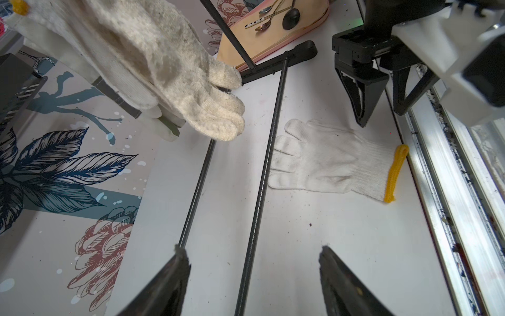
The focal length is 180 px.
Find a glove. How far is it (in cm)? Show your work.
Location: (328, 160)
Edges: (334, 192), (342, 129)
Span in pixels = √((342 - 334)² + (192 - 129)²) = 64 px
Physical span ≈ 9.7 cm
Distance from the camera = focal length · physical span / span in pixels = 180 · 9.7 / 64 = 27.3 cm
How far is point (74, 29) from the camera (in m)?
0.161
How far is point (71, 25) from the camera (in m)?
0.160
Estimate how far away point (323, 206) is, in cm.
26.8
